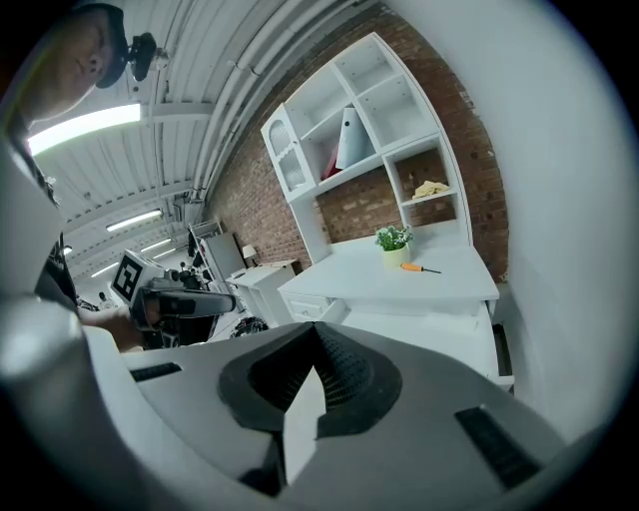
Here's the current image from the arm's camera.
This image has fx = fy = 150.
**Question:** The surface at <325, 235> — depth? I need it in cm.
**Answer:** 138.4 cm

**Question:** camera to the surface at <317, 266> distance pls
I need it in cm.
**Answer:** 109.2 cm

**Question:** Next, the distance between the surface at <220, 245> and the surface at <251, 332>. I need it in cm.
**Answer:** 170.2 cm

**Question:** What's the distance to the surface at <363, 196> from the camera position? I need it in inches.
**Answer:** 41.0 in

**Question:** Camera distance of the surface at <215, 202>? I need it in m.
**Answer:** 2.842 m

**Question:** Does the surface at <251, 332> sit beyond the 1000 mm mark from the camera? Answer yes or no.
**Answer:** yes

